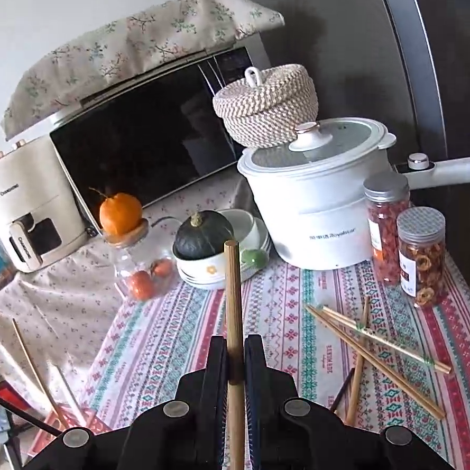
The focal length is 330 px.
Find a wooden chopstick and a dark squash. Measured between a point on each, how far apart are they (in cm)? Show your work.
Wooden chopstick: pixel (430, 406), depth ~ 26.3 cm
Dark squash: pixel (201, 237), depth ~ 52.2 cm
Gap across the image ~ 31.3 cm
Depth gap = 52.2 - 26.3 = 25.9 cm
Total distance = sqrt(gap across the image**2 + depth gap**2) = sqrt(31.3**2 + 25.9**2) = 40.6 cm
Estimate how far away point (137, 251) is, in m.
0.576
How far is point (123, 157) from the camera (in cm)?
61.0
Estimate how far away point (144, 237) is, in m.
0.570
